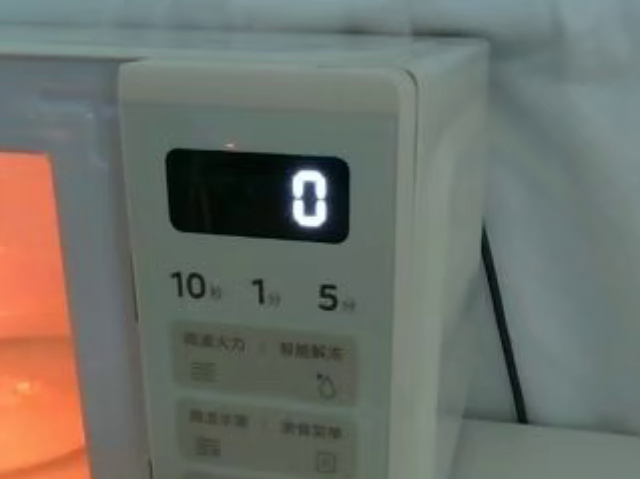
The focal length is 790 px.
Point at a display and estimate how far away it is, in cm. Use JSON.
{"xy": [223, 191], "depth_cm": 21.8}
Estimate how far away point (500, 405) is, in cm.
56.1
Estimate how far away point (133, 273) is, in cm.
23.3
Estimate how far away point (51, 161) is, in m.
0.225
